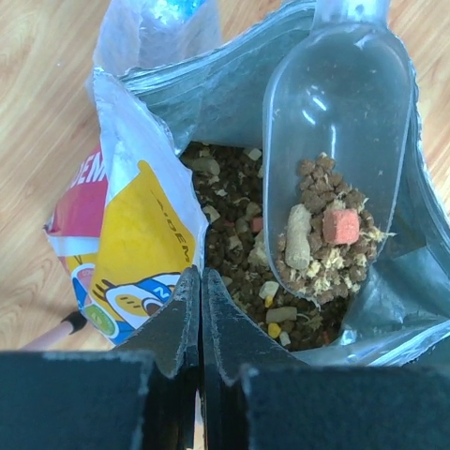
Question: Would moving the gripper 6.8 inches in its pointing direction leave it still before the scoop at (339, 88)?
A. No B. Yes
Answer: A. No

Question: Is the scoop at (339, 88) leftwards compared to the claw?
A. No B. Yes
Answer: A. No

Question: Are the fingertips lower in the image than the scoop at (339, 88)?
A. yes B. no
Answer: A. yes

